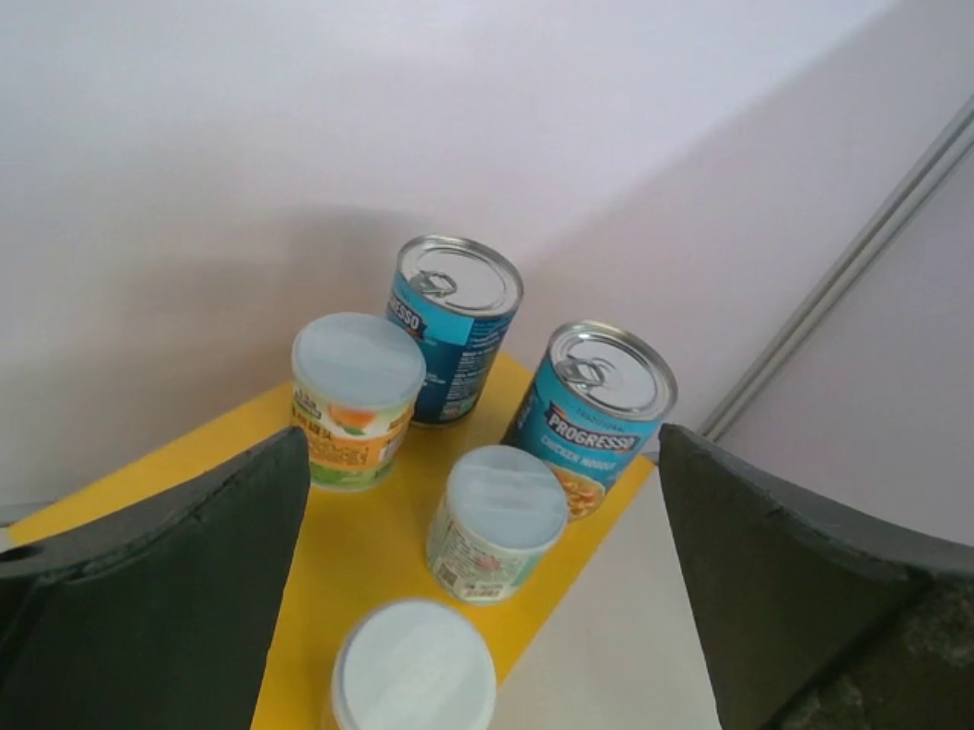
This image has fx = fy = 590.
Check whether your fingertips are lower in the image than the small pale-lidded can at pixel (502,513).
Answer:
No.
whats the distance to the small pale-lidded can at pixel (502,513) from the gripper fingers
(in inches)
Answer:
6.8 inches away.
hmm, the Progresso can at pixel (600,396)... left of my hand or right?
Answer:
Hmm, right.
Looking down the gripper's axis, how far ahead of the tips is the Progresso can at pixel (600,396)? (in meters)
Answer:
Approximately 0.127 meters.
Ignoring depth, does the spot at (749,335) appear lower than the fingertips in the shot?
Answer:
No.
